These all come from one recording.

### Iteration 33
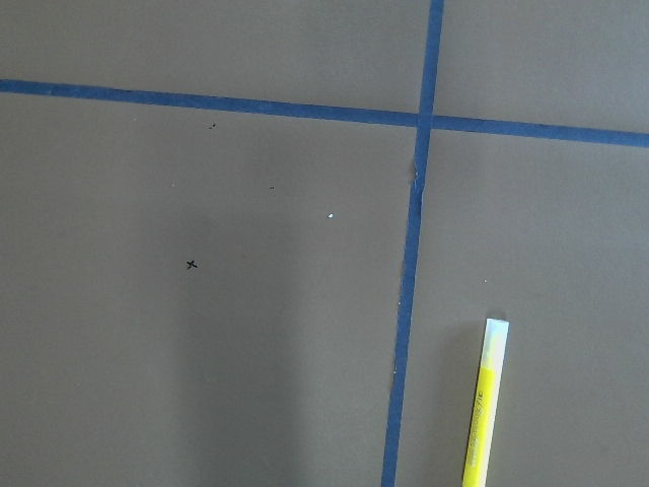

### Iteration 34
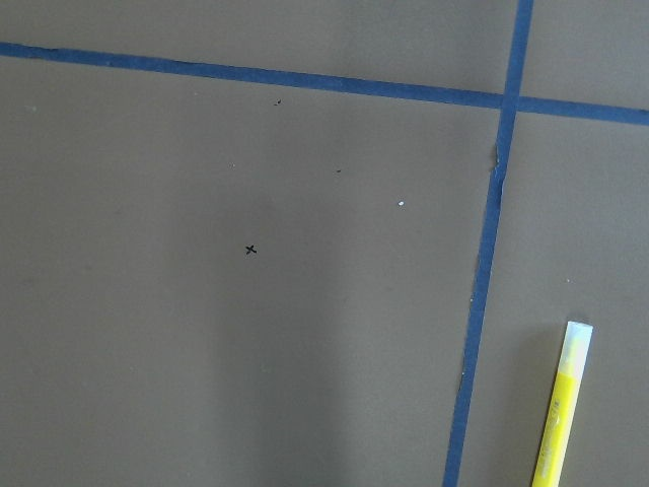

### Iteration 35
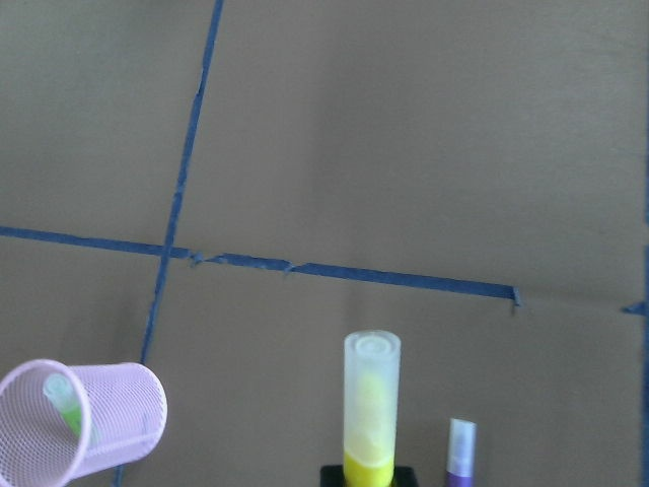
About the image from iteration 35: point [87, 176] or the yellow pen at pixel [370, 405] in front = The yellow pen at pixel [370, 405].
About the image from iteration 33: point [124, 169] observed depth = 36 centimetres.
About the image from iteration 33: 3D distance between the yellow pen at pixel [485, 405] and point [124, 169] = 33 centimetres.
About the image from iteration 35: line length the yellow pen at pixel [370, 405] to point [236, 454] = 28 centimetres.
